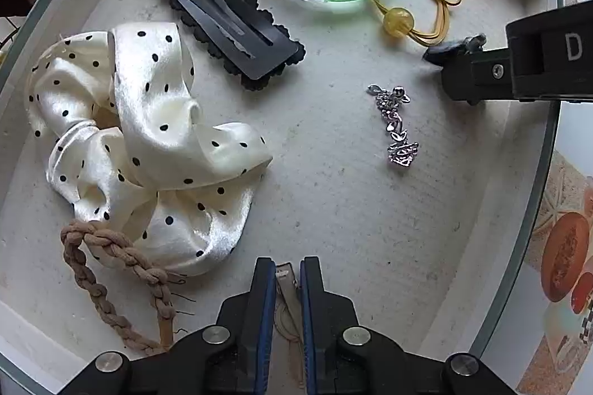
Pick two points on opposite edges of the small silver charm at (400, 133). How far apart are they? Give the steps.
True size ≈ 3.1 cm
Opposite edges: (387, 92), (410, 164)
Size in the image = √((410 - 387)² + (164 - 92)²) = 76 px
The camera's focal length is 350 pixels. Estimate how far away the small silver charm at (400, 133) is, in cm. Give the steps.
Distance from the camera = focal length · true size / size in the image = 350 · 3.1 / 76 = 14.3 cm
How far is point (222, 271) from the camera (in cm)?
12.7
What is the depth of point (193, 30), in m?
0.131
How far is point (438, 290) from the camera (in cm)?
13.6
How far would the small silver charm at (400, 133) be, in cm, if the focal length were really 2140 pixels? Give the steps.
Distance from the camera = focal length · true size / size in the image = 2140 · 3.1 / 76 = 87.3 cm
